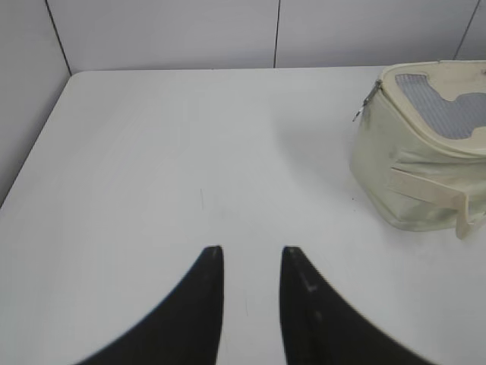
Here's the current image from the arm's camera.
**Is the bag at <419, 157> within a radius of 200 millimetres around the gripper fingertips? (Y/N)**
N.

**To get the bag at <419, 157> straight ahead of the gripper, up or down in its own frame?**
Down.

